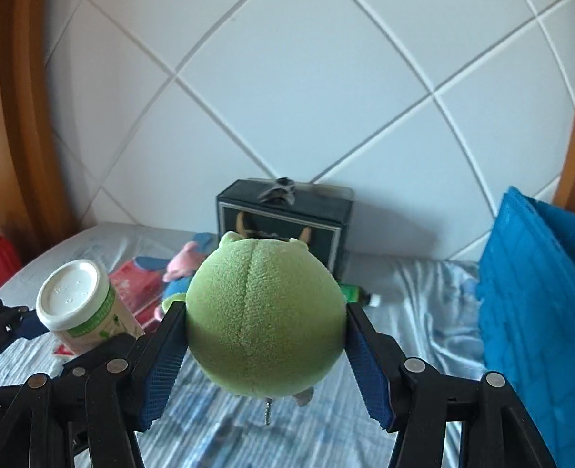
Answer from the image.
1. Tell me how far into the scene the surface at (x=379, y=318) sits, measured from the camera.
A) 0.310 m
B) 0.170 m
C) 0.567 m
C
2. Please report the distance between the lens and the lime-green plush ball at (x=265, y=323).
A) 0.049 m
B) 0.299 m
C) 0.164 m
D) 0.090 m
D
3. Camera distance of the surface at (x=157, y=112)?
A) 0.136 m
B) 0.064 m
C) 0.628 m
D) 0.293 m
C
